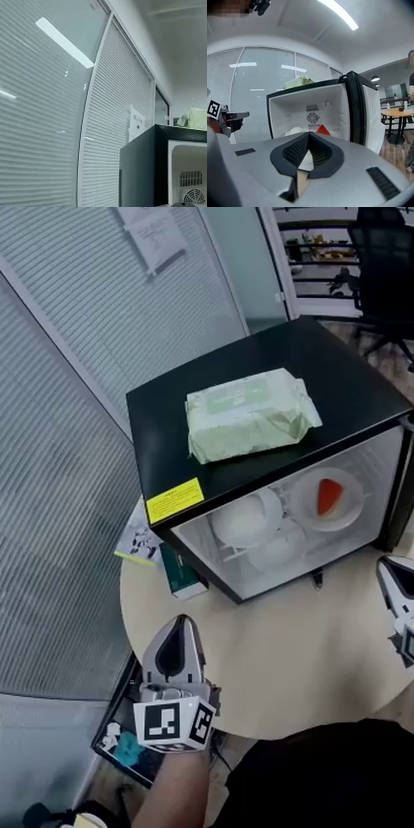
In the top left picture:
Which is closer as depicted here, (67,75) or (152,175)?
(152,175)

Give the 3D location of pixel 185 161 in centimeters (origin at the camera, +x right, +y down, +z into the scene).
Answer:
(23.9, 17.7, 38.7)

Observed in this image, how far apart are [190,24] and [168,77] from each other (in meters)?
1.075

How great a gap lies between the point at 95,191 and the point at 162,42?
2.635 metres

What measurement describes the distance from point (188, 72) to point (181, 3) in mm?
1401

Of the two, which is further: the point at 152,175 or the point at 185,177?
the point at 185,177

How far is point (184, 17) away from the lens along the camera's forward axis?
216.6cm

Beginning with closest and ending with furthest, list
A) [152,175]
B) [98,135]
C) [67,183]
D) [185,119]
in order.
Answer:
1. [152,175]
2. [185,119]
3. [67,183]
4. [98,135]

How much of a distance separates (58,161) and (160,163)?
0.717 m

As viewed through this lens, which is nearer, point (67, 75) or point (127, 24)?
point (67, 75)

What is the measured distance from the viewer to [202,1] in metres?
1.863

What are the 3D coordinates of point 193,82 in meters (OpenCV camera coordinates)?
(1.765, -0.509, 2.706)

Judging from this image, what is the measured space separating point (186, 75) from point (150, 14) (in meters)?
1.538

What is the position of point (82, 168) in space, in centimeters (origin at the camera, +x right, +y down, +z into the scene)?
(-14.1, 36.1, 87.8)

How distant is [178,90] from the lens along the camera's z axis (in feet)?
9.387

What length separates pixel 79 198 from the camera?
2.619 ft

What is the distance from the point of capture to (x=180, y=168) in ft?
1.244

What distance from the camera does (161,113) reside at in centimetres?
243.3

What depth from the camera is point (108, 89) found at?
4.085ft

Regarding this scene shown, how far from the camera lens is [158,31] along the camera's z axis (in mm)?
2501

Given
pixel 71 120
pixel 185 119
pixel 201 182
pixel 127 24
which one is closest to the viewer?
pixel 185 119

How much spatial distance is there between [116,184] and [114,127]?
1.477ft

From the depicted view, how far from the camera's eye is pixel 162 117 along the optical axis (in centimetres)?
246.5
